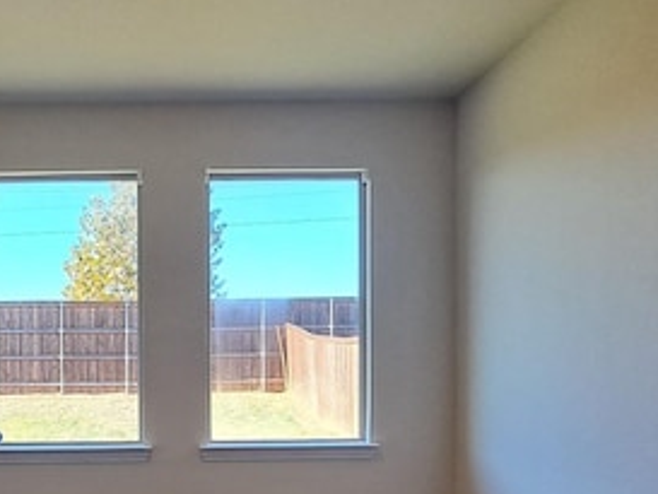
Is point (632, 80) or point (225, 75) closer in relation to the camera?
point (632, 80)

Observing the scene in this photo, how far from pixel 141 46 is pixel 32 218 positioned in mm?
1090

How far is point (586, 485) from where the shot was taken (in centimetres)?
251

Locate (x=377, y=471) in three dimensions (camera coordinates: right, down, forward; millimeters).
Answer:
(235, 1166, 3396)

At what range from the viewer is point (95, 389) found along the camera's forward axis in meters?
3.18

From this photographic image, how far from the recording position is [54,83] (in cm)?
304

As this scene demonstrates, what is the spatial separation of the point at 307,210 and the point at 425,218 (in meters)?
0.60

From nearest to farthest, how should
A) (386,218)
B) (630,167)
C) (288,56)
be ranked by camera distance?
(630,167) → (288,56) → (386,218)

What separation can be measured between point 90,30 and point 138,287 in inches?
48.5

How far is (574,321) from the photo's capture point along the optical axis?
8.78ft

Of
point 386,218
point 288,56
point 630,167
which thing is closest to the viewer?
point 630,167

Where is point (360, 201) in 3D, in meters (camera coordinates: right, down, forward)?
(0.12, -0.21, 3.67)

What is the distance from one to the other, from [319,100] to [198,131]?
63 centimetres

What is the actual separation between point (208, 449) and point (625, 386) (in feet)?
5.99

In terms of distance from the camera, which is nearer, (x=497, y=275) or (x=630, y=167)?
(x=630, y=167)

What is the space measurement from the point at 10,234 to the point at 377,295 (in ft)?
6.33

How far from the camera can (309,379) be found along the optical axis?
136 inches

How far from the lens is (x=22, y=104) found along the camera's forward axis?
323 centimetres

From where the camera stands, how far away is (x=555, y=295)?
9.22 ft

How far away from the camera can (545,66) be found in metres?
3.00

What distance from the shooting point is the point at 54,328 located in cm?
319

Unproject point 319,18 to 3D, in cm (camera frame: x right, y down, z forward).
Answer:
(-8, -84, 276)

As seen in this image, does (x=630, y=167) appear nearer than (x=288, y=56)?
Yes
